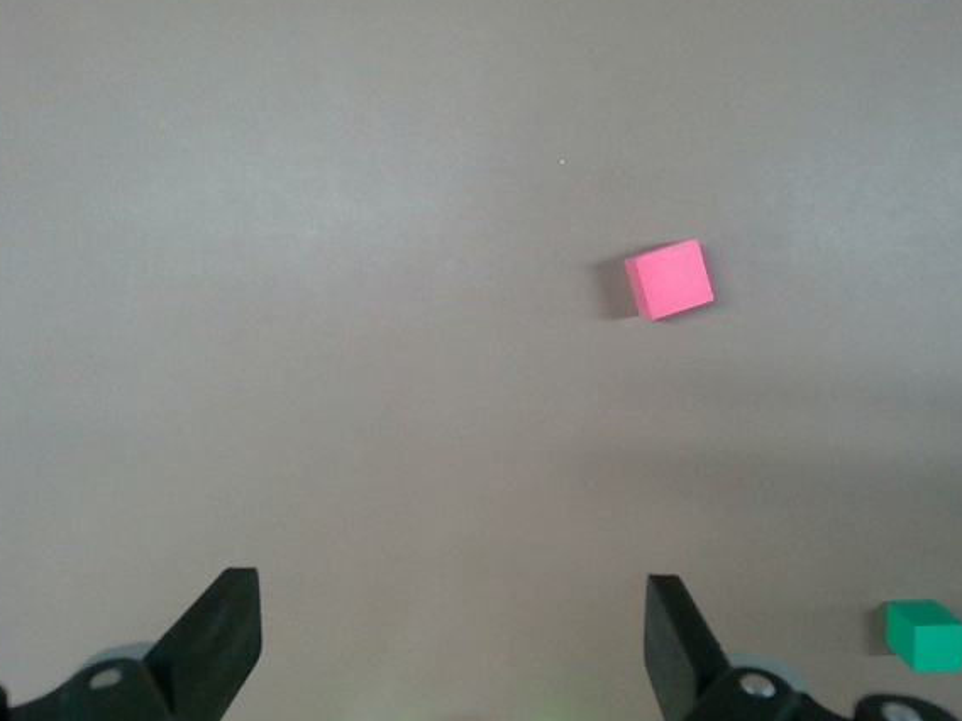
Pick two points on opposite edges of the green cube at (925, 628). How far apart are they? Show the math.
Real span ≈ 7.1 cm
Edges: (925, 599), (925, 671)
Apparent span = 671 - 599 = 72 px
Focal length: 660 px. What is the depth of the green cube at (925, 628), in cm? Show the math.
Depth = focal length * real span / apparent span = 660 * 7.1 / 72 = 65.1 cm
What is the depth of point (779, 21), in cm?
62.0
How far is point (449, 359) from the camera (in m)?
0.68
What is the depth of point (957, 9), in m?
0.61
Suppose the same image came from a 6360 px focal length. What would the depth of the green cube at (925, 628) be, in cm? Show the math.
Depth = focal length * real span / apparent span = 6360 * 7.1 / 72 = 627.2 cm
